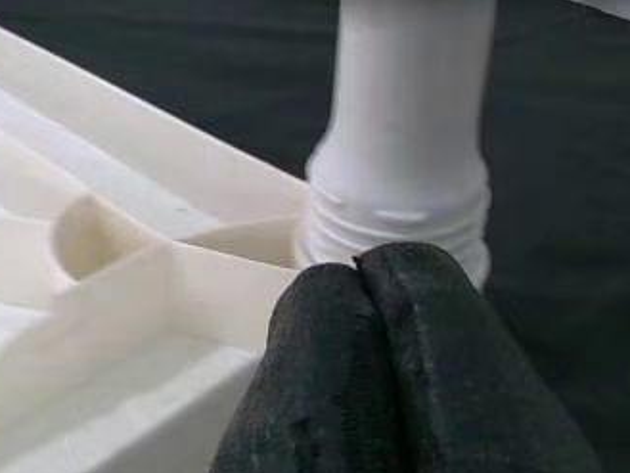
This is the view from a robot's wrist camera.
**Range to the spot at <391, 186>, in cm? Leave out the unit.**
19.4

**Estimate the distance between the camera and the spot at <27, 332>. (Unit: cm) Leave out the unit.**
18.6

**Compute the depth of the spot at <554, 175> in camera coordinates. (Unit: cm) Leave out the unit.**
34.8

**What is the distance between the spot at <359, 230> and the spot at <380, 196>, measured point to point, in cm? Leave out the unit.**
1.1

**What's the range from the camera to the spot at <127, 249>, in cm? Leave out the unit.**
23.0

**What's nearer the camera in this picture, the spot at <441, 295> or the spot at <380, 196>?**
spot at <441, 295>

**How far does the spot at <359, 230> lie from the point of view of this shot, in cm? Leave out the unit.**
19.9

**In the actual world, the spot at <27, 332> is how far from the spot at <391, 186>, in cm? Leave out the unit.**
9.5

